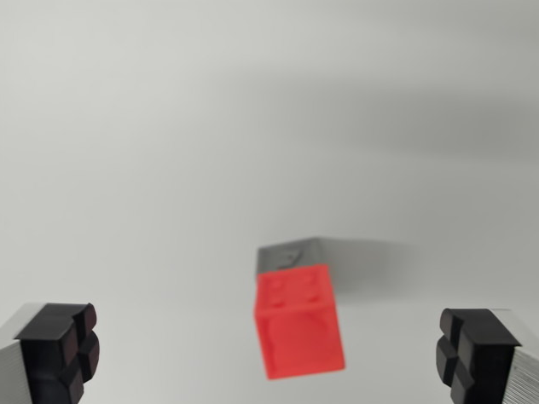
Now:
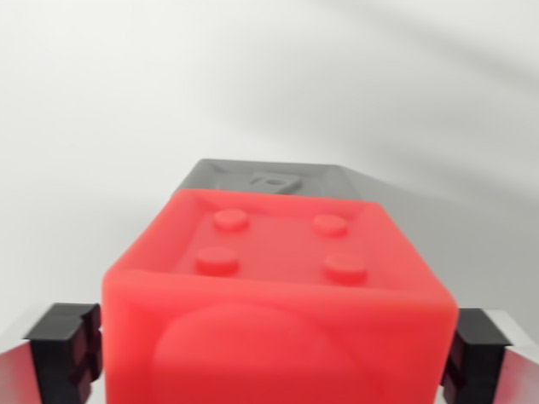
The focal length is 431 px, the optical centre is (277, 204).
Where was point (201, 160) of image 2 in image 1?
[258, 249]
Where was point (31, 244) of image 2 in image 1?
[197, 297]
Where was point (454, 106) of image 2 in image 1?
[359, 202]
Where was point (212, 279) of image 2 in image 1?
[278, 307]
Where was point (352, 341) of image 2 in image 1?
[313, 314]
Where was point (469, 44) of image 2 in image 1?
[357, 178]
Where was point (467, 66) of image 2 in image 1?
[359, 186]
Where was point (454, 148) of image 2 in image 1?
[364, 218]
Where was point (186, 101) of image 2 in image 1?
[247, 227]
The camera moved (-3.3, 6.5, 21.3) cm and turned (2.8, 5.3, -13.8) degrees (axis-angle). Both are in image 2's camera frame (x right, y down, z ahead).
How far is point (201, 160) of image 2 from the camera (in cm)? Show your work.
Match in image 1: (258, 249)
Lens distortion: small
Corrected for the turn = (258, 249) rotated by (-2.8, -5.3, 13.8) degrees = (205, 260)
Parallax in y = 260 − 160 = 100 px
Pixels from centre = 260 − 204 = 56 px
Depth = (focal length × move down − pixels from centre × move ahead) ÷ parallax = (431 × 6.5 − 56 × 21.3) ÷ 100 = (2801.5 − 1192.8) ÷ 100 = 1608.7 ÷ 100 = 16.1 cm
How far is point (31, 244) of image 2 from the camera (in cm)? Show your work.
Match in image 1: (197, 297)
Lens distortion: small
Corrected for the turn = (197, 297) rotated by (-2.8, -5.3, 13.8) degrees = (131, 294)
Parallax in x = 131 − 31 = 100 px
Pixels from centre = 131 − 277 = -146 px
Depth = (focal length × move right − pixels from centre × move ahead) ÷ parallax = (431 × (-3.3) − (-146) × 21.3) ÷ 100 = (-1422.3 − (-3109.8)) ÷ 100 = 1687.5 ÷ 100 = 16.9 cm
